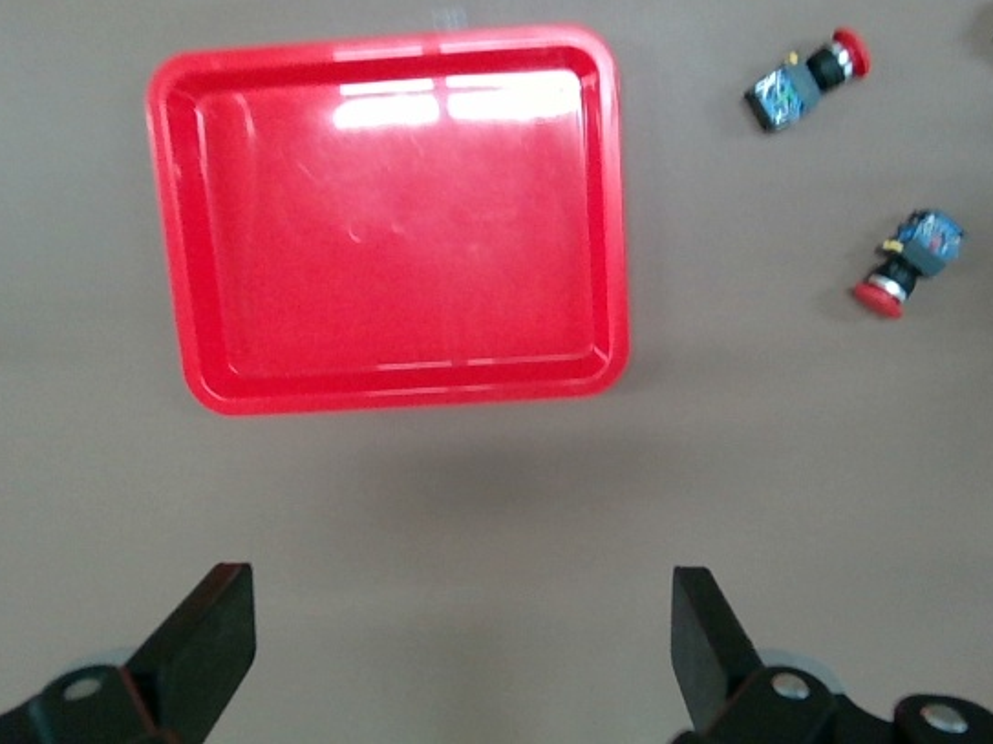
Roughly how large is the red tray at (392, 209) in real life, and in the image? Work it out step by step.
Real size: about 33.0 cm
Edge pixels: (164, 235), (620, 207)
Size in pixels = sqrt((620 - 164)^2 + (235 - 207)^2) = 457 px
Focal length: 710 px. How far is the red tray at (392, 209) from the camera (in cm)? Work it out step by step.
Depth = focal length * real size / size in pixels = 710 * 33.0 / 457 = 51.3 cm
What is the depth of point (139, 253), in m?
0.540
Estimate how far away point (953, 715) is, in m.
0.095
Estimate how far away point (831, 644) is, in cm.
58.0
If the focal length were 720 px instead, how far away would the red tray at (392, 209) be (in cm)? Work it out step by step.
Depth = focal length * real size / size in pixels = 720 * 33.0 / 457 = 52.0 cm
